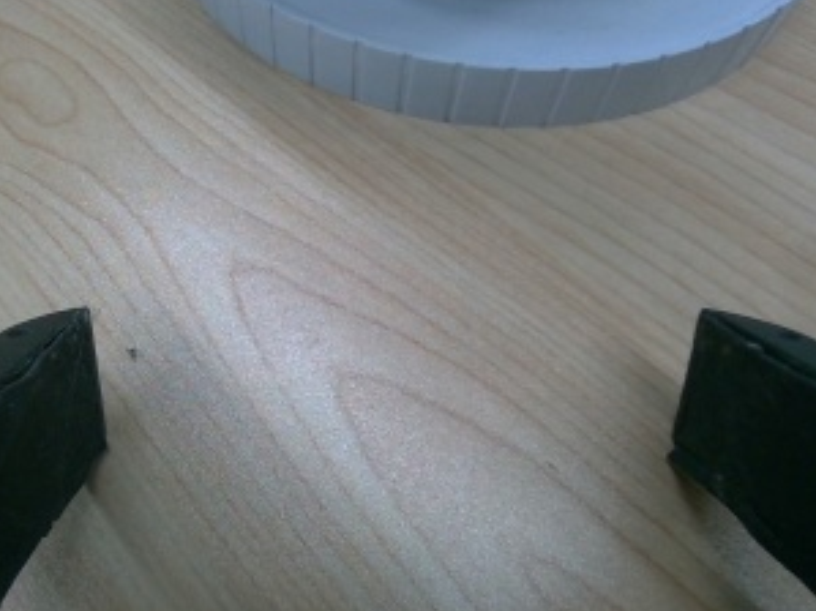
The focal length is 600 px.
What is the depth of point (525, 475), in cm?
9.3
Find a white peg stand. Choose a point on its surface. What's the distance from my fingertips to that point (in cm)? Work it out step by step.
Where the fingertips would meet: pixel (381, 326), depth ≈ 11.2 cm
White peg stand: pixel (498, 45), depth ≈ 11.8 cm
Forward = object depth - fingertip depth = 11.8 - 11.2 = 0.6 cm
Right of the fingertips ≈ 2.4 cm
Down from the fingertips ≈ -5.6 cm
Distance = sqrt(forward^2 + right^2 + down^2) = sqrt(0.6^2 + 2.4^2 + (-5.6)^2) = 6.1 cm
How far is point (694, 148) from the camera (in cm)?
12.2
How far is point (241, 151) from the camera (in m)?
0.12
